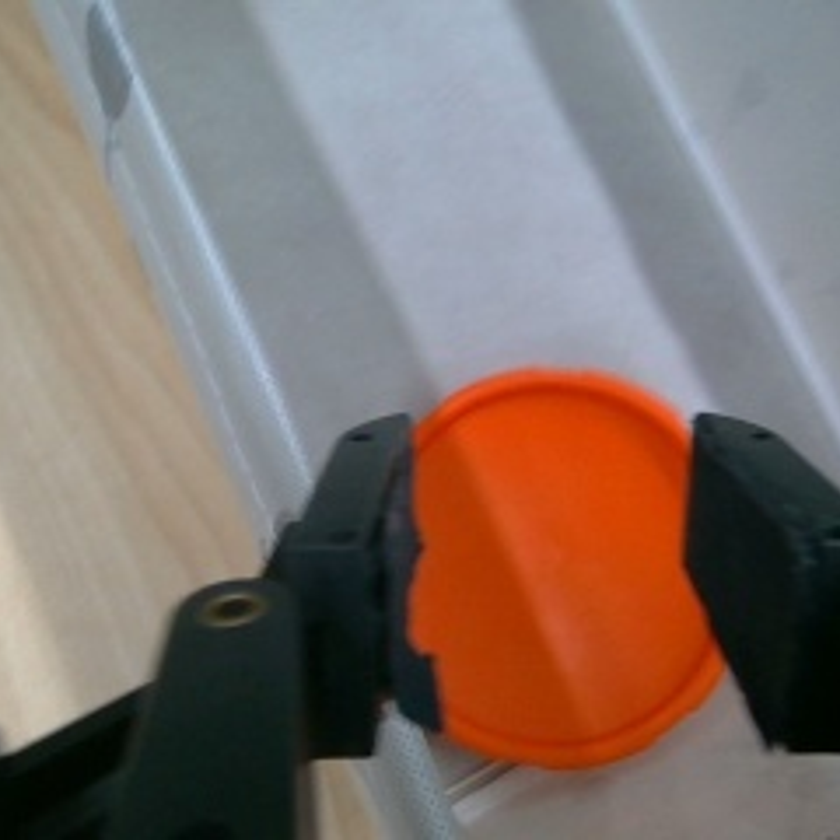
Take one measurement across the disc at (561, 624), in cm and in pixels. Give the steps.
True size ≈ 14.9 cm
Edges: (561, 372), (561, 768)
Size in pixels = 768 − 372 = 396 px
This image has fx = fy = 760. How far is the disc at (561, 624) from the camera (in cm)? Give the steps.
Distance = focal length × true size ÷ size in pixels = 760 × 14.9 ÷ 396 = 28.6 cm
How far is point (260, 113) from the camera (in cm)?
34.4
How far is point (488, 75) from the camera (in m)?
0.377
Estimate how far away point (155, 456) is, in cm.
30.0
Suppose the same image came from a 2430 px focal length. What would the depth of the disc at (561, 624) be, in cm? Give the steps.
Distance = focal length × true size ÷ size in pixels = 2430 × 14.9 ÷ 396 = 91.4 cm
